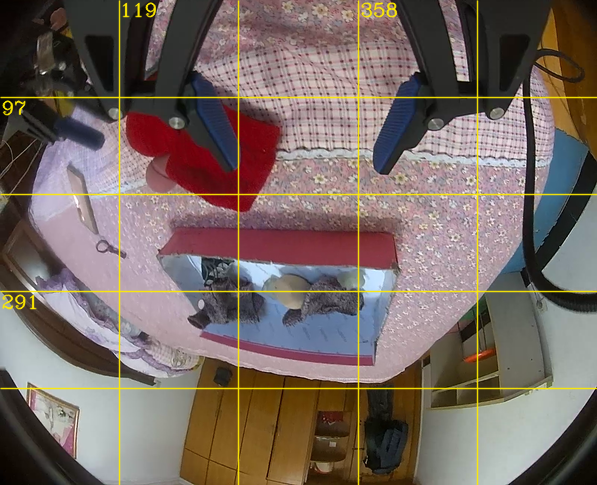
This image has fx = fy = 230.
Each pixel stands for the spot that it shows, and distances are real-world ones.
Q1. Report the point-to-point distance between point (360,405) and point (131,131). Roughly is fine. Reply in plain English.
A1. Looks like 3464 mm.

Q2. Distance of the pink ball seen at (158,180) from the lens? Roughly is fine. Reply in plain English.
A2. It's about 186 mm away.

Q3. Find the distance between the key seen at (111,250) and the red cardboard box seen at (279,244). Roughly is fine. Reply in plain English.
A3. About 422 mm.

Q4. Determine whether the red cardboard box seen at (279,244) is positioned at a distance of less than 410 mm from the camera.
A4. yes

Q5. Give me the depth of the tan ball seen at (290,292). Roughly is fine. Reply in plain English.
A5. It's roughly 268 mm from the lens.

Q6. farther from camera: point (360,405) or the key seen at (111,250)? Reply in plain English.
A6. Point (360,405).

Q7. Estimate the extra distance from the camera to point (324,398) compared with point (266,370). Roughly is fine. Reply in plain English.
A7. It's 1084 mm farther away.

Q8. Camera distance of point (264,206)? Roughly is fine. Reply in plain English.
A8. Looks like 223 mm.

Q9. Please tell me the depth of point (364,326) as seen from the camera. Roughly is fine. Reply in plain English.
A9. Maybe 313 mm.

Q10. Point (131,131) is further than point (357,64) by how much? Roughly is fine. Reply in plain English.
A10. Depth difference is 25 mm.

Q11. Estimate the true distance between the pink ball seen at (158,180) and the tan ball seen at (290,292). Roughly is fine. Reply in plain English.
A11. About 195 mm apart.

